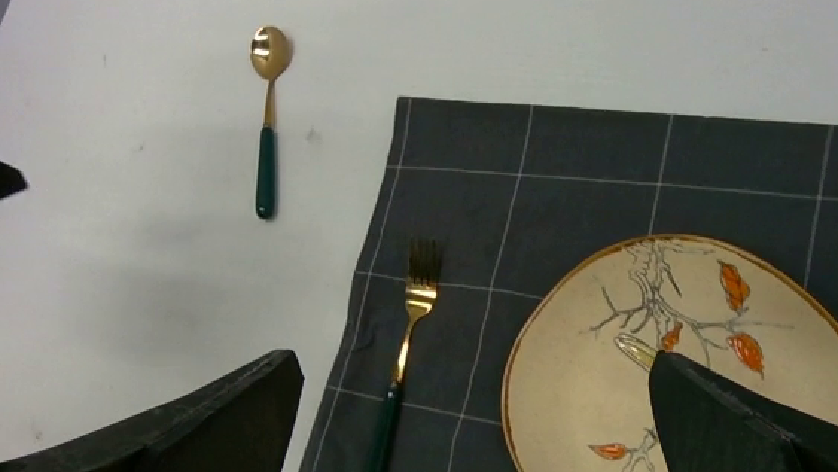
Estimate from the photo: is the bird-painted plate at <695, 297> within 0.2 m of the gripper's fingertips in a straight line? Return a boolean.

false

Camera directions only: what left/right, up/down and forward/back move takes the bird-painted plate at <695, 297> to the navy placemat at <524, 188>? Use metres.

0.100 m to the left / 0.076 m up / 0.061 m forward

